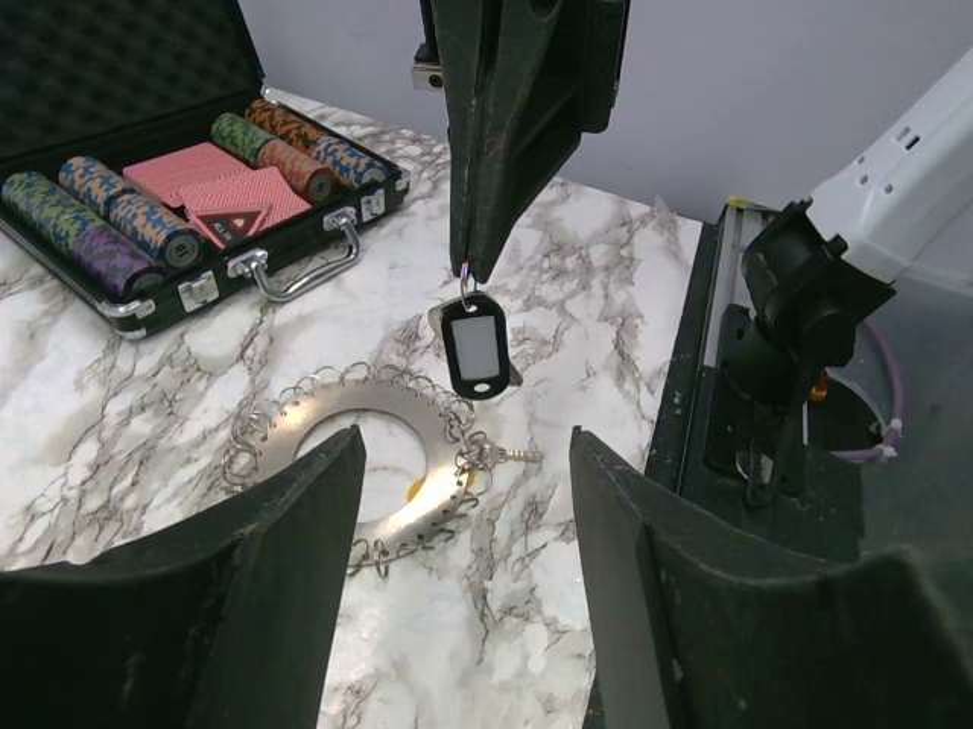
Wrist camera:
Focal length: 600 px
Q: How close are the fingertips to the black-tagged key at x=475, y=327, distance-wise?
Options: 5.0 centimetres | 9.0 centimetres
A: 5.0 centimetres
